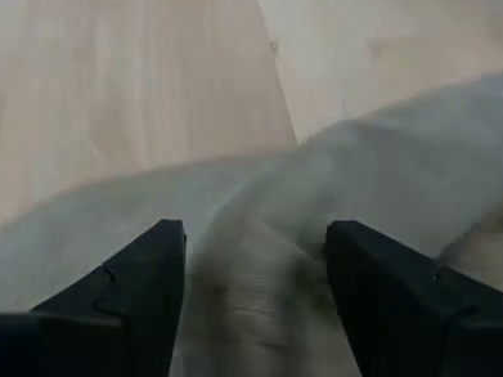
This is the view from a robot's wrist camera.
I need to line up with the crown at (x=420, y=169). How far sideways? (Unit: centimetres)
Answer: 7 cm to the right to line up with the crown at (x=420, y=169).
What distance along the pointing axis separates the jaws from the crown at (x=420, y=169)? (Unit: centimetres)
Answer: It's 5 cm.
